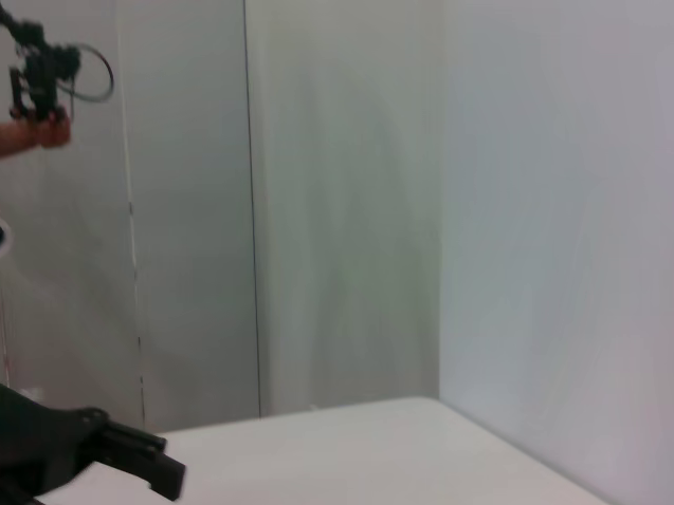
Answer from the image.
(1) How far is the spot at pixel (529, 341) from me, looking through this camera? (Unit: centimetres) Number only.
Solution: 69.6
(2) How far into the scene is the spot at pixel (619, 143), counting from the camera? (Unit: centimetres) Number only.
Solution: 55.0
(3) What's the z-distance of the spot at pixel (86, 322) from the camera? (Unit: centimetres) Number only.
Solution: 214.2
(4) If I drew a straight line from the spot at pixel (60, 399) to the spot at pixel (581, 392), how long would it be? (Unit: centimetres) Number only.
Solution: 194.8
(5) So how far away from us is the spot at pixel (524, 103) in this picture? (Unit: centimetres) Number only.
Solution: 66.2
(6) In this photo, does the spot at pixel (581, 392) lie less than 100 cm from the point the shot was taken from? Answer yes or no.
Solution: Yes
